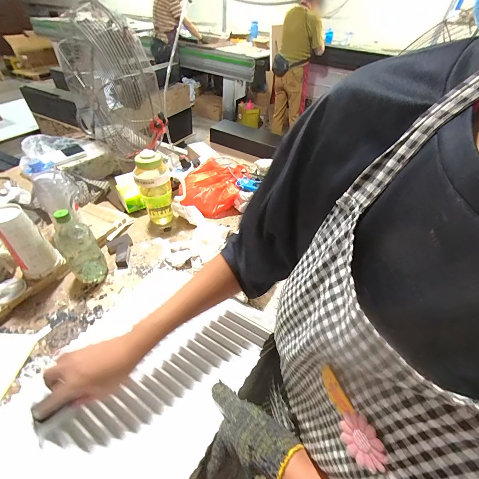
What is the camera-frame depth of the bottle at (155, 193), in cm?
77.5
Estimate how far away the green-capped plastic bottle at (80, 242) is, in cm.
61.4
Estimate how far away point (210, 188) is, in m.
0.860
